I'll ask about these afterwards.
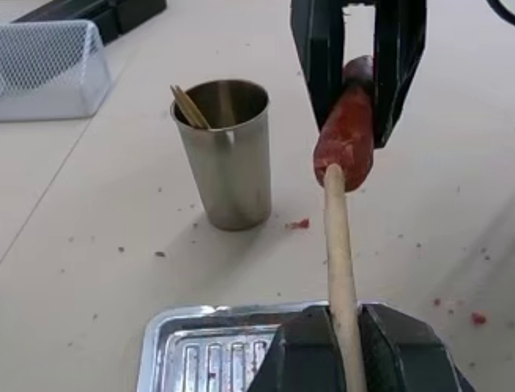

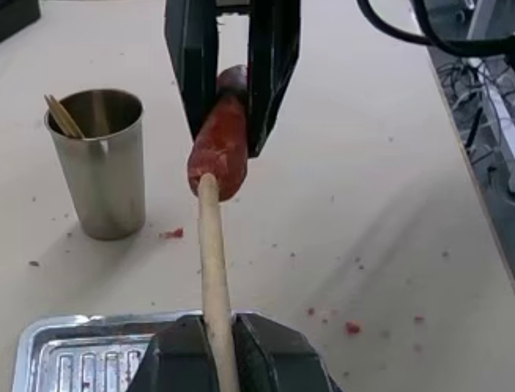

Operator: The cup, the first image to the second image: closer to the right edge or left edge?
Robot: left edge
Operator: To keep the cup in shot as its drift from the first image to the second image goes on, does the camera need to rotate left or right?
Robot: left
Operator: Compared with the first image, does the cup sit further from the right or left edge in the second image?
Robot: right
